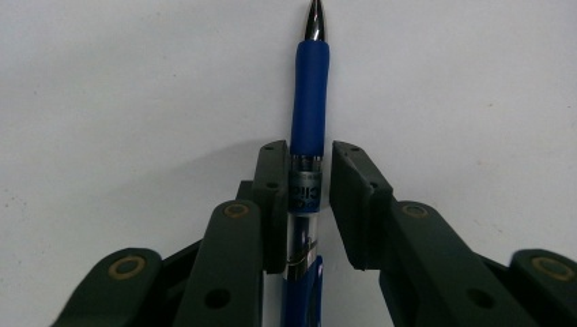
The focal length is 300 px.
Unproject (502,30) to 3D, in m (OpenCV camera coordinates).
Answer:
(0.080, -0.050, 0.109)

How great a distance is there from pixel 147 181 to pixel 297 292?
65 mm

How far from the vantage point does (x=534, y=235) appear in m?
0.11

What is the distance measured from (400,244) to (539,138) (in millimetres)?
91

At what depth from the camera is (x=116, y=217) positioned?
10.6cm

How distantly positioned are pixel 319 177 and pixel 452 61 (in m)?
0.07

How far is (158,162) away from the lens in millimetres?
106

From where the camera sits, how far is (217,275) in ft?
0.17

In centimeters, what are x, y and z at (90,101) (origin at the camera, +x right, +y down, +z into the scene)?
(-7.0, -2.2, 10.3)

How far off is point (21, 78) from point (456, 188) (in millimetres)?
162

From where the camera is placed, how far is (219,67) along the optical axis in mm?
105

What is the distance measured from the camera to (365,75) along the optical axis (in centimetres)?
10.8

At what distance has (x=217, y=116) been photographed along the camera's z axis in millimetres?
106

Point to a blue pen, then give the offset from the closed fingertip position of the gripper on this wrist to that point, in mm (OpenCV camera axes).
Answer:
(309, 102), offset (-4, -20, -23)

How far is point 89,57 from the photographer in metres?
0.10
